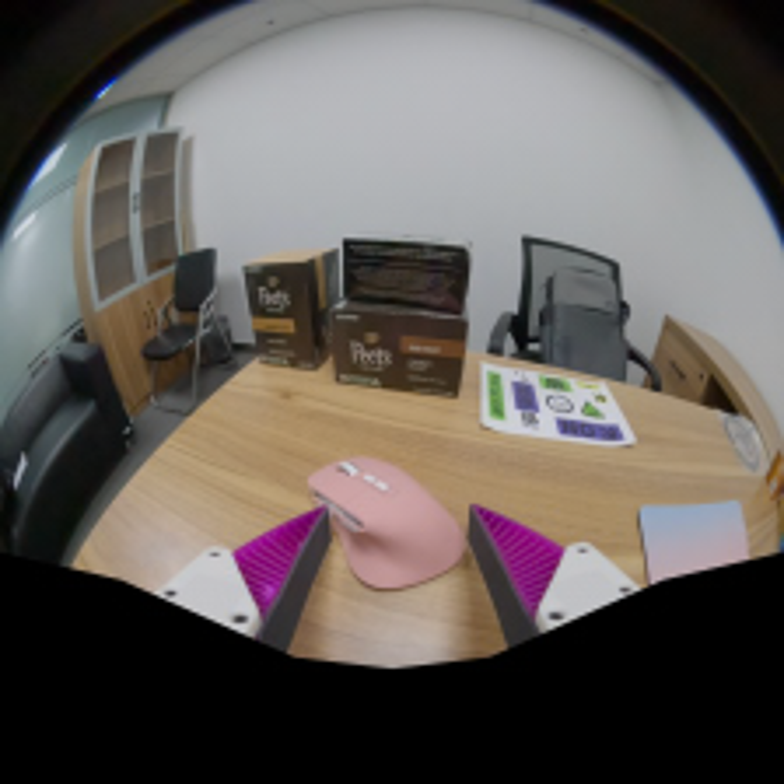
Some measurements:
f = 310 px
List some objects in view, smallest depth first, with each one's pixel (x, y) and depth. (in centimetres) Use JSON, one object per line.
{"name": "pink computer mouse", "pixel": [393, 533], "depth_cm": 17.2}
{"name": "brown coffee box", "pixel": [376, 344], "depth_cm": 33.4}
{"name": "brown coffee box", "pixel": [292, 295], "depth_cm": 34.4}
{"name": "sticker sheet", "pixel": [512, 400], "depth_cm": 34.8}
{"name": "black chair", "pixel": [544, 257], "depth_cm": 94.9}
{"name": "black chair", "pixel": [194, 271], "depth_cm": 148.1}

